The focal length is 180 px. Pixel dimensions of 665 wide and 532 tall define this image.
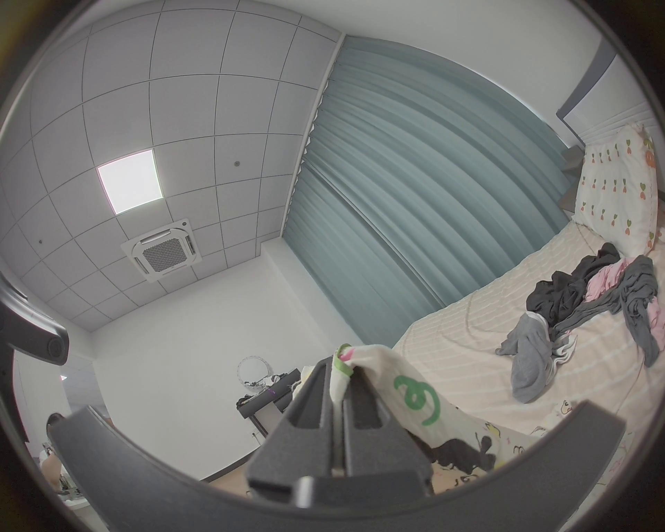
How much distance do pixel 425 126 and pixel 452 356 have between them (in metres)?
1.624

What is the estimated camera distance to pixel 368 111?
4.506 feet

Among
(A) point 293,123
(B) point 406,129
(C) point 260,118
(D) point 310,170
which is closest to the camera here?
(B) point 406,129

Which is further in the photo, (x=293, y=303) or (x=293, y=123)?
(x=293, y=303)

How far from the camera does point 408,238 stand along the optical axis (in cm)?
164.8

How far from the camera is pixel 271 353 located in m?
2.618

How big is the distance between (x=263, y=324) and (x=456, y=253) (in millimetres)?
2894

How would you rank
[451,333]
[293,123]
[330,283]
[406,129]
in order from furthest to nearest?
[330,283] > [293,123] > [406,129] > [451,333]

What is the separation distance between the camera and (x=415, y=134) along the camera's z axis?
1.198 metres

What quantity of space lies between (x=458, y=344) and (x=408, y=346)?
1.813 feet

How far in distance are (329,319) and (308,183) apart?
2.143 metres

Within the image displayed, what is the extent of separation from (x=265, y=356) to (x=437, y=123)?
3512 mm

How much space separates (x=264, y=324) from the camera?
2847 mm

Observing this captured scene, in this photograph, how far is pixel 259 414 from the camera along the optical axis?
183.4 centimetres

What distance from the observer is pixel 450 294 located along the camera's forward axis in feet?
4.956

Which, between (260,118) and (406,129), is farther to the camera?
(260,118)

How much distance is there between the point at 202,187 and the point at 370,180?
6.174ft

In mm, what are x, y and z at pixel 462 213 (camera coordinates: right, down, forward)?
(1047, -425, 1206)

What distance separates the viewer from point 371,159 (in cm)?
158.7

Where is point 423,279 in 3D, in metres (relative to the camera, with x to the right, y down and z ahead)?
(0.919, 0.135, 1.676)

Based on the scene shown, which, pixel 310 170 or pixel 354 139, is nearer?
pixel 354 139

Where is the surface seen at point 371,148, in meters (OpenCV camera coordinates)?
(0.387, -1.156, 1.536)

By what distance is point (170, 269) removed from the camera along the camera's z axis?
2145 mm
